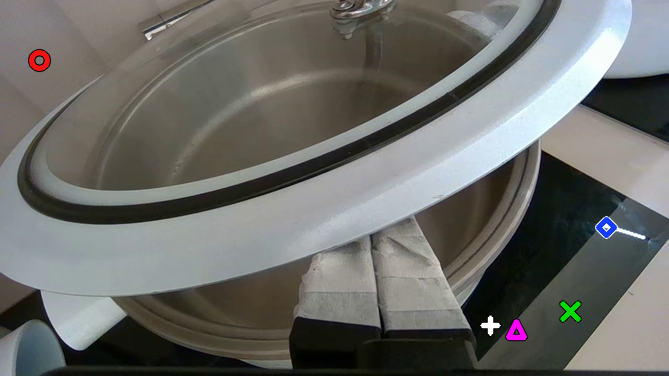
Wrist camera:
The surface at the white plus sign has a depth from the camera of 25.8 cm.
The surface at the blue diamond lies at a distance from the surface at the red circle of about 53.0 cm.
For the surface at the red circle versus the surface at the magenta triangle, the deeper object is the surface at the red circle.
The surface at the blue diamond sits 28.4 cm from the camera.
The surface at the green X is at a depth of 25.1 cm.
